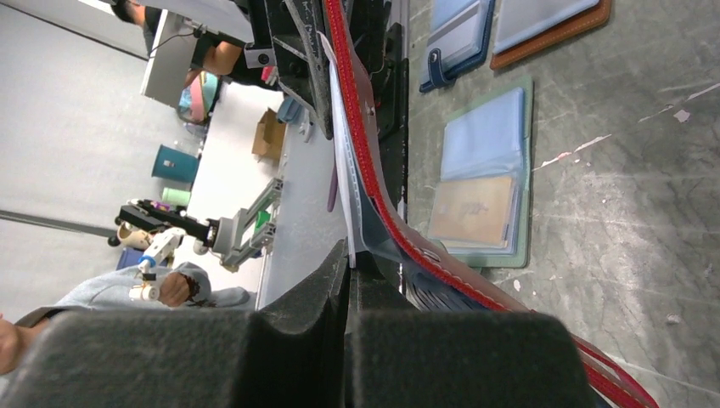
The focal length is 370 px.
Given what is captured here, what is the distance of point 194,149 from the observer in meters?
2.828

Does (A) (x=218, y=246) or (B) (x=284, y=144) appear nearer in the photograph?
(B) (x=284, y=144)

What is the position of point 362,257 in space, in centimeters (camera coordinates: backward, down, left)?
(-11.7, 1.7, 0.1)

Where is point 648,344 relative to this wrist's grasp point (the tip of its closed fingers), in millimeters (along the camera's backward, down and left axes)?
(-41, 55, -153)

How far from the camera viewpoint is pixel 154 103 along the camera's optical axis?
2735 mm

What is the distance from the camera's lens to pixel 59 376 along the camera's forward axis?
0.030m

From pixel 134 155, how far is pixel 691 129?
9.950 feet

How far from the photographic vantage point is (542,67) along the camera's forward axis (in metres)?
0.302

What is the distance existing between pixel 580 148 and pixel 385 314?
0.880 feet

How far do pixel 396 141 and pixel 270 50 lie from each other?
285 millimetres

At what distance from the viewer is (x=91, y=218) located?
2419 millimetres

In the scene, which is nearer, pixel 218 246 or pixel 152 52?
pixel 152 52

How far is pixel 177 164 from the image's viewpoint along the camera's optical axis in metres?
2.664

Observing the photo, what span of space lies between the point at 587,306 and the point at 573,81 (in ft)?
0.533

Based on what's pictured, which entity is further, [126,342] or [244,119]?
[244,119]

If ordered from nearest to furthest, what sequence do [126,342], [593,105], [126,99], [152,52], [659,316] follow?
1. [126,342]
2. [659,316]
3. [593,105]
4. [152,52]
5. [126,99]

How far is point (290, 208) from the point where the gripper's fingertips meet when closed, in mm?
682

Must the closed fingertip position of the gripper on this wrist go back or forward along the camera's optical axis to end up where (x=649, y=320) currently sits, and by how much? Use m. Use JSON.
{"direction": "forward", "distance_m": 0.043}

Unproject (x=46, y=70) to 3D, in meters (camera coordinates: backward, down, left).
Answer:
(-2.411, -0.867, 2.119)

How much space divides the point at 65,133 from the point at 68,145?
0.265 ft

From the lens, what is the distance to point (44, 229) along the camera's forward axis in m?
2.290

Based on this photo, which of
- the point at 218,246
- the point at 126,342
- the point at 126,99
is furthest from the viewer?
the point at 126,99

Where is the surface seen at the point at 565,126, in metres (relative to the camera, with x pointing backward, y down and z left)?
(-0.268, -0.055, -0.146)

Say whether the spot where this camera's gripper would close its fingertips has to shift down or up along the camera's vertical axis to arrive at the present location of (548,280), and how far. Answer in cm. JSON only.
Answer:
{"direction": "down", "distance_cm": 3.4}

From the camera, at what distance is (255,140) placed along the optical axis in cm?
291.0

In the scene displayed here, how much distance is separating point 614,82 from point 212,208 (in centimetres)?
274.2

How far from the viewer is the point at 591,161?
243 millimetres
